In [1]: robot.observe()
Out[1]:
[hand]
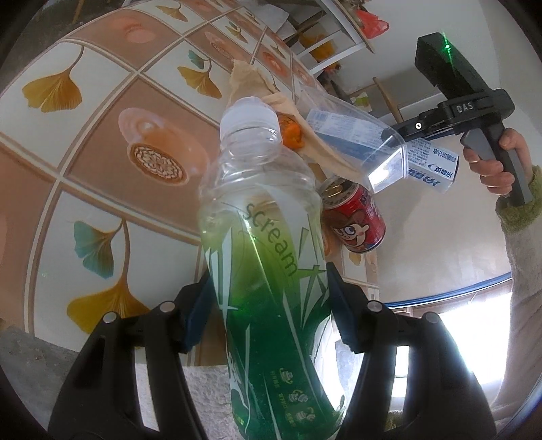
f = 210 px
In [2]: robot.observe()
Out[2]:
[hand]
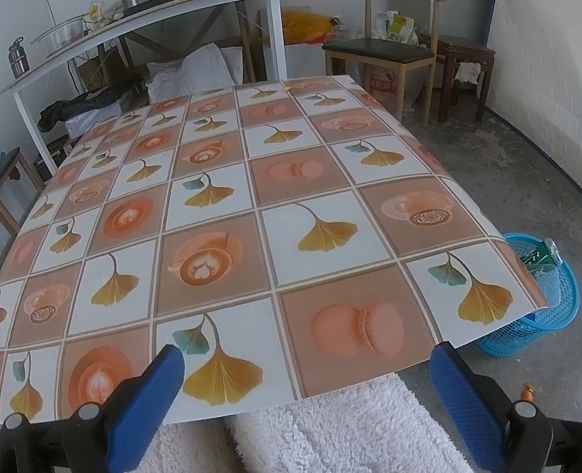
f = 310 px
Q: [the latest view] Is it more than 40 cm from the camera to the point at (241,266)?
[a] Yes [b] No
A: b
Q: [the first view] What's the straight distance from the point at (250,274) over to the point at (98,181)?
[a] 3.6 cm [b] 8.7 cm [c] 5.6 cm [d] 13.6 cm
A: b
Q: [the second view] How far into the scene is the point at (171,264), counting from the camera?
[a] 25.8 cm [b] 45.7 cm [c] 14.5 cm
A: a
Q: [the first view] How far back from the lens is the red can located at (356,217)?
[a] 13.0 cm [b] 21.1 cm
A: b
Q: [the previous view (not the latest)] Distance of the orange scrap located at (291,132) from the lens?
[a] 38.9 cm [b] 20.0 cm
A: b
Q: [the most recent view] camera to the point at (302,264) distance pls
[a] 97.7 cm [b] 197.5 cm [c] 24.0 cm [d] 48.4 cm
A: c
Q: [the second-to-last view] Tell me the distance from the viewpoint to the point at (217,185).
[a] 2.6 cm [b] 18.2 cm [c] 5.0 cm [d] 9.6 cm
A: d
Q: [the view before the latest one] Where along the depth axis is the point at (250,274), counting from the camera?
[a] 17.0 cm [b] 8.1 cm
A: b
